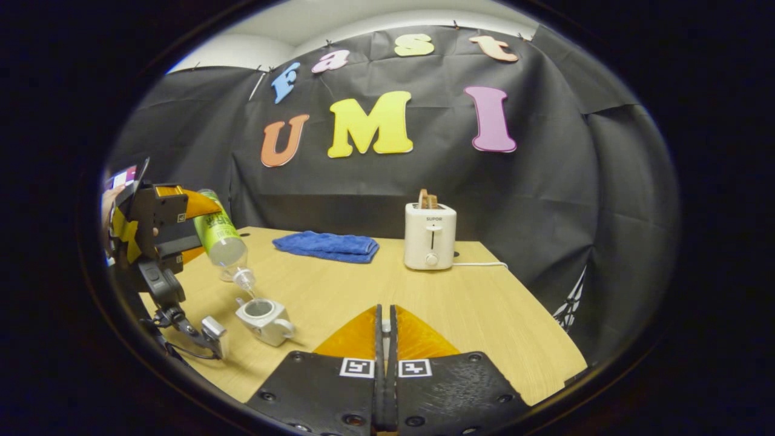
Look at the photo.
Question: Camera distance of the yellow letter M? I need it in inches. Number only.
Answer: 25.1

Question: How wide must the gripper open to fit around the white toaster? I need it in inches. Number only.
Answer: 4.9

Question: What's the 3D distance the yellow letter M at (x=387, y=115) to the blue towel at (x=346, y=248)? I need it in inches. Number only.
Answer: 22.6

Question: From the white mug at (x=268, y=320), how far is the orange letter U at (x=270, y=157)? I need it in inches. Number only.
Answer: 38.1

